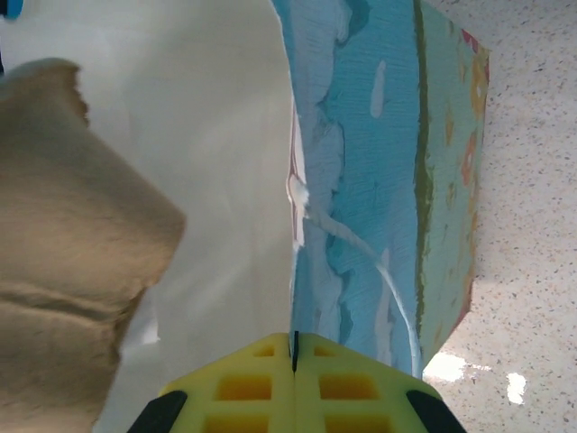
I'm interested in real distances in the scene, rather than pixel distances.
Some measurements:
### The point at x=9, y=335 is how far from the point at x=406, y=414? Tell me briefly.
Around 7.9 cm, point to point.

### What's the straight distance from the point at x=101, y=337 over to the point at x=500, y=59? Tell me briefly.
38.4 cm or so.

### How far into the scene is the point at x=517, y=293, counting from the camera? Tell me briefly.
About 32.5 cm.

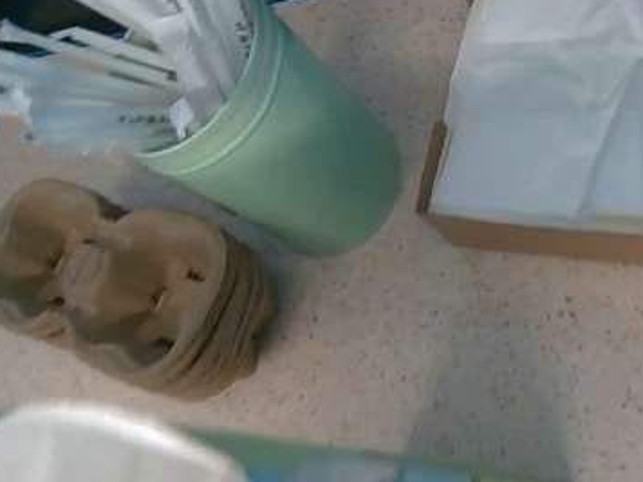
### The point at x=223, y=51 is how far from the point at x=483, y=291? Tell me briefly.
Around 19.7 cm, point to point.

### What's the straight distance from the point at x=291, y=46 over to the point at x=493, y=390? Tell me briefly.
21.9 cm or so.

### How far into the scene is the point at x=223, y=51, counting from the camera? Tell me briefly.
About 34.1 cm.

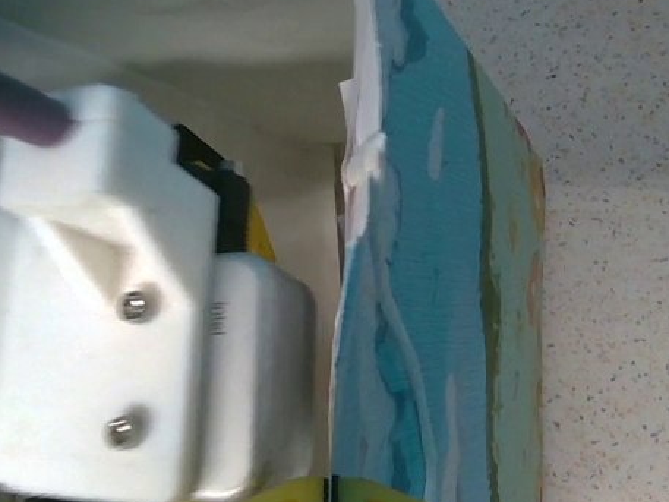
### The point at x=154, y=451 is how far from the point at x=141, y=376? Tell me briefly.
Around 1.2 cm, point to point.

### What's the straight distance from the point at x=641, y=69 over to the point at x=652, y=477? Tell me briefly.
22.9 cm or so.

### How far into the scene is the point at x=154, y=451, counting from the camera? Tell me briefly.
About 8.7 cm.

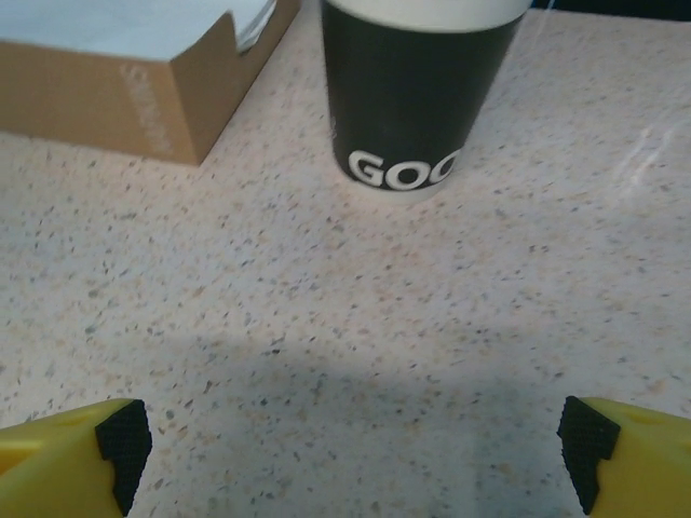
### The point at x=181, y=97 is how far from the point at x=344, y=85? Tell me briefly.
Around 8.0 cm, point to point.

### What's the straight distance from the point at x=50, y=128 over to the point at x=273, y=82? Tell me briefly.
13.2 cm or so.

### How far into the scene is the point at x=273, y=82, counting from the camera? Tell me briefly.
About 27.9 cm.

